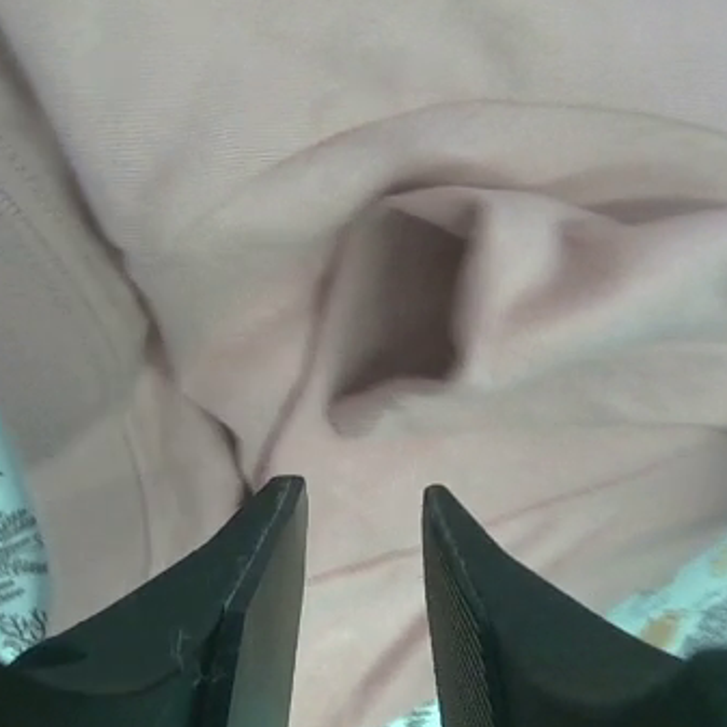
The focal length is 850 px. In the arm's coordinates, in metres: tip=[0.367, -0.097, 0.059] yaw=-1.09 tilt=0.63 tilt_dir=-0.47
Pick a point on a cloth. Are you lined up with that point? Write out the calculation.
Cloth: at (585, 199)
Going straight down, the gripper lands at: (257, 393)
Error right in the image: about 0.091 m
Error up in the image: about 0.027 m
Image right, in the arm's axes = (cos(yaw), sin(yaw)) = (cos(-1.09), sin(-1.09)) = (0.462, -0.887)
Image up, in the arm's axes = (-sin(yaw), cos(yaw)) = (0.887, 0.462)
Move = error right * image right + error up * image up = 0.091 * (0.462, -0.887) + 0.027 * (0.887, 0.462) = (0.066, -0.068) m
Target = tip + move = (0.367, -0.097) + (0.066, -0.068) = (0.433, -0.165) m
Length of the move = sqrt(0.066^2 + (-0.068)^2) = 0.095 m
Lined up (within 0.02 m)? 0.095 >= 0.02, so no
